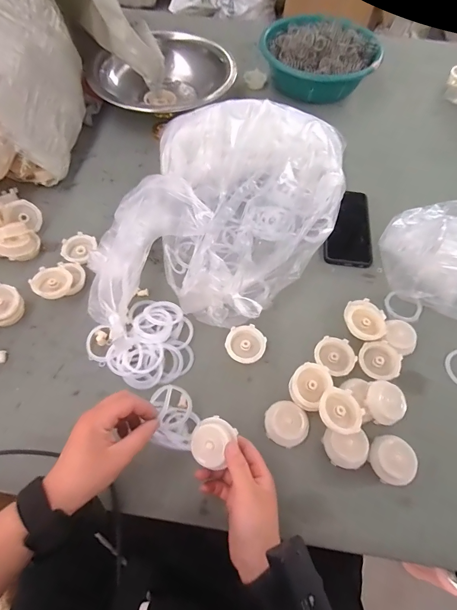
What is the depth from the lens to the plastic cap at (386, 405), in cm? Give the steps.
Opposite edges: (385, 381), (385, 425)
Real span across the line of sight: about 5.6 cm
Apparent span = 425 - 381 = 44 px
Focal length: about 340 px
Depth = focal length * real span / apparent span = 340 * 5.6 / 44 = 43.3 cm
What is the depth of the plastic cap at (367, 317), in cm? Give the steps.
Opposite edges: (343, 318), (386, 318)
Real span across the line of sight: about 6.0 cm
Apparent span = 386 - 343 = 43 px
Depth = focal length * real span / apparent span = 340 * 6.0 / 43 = 47.4 cm
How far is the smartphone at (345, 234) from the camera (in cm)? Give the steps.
Opposite edges: (347, 191), (347, 266)
Real span across the line of sight: about 13.0 cm
Apparent span = 266 - 191 = 75 px
Depth = focal length * real span / apparent span = 340 * 13.0 / 75 = 58.9 cm
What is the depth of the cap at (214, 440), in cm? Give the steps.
Opposite edges: (221, 418), (202, 467)
Real span across the line of sight: about 5.8 cm
Apparent span = sqrt((221 - 202)^2 + (467 - 418)^2) = 53 px
Depth = focal length * real span / apparent span = 340 * 5.8 / 53 = 37.2 cm
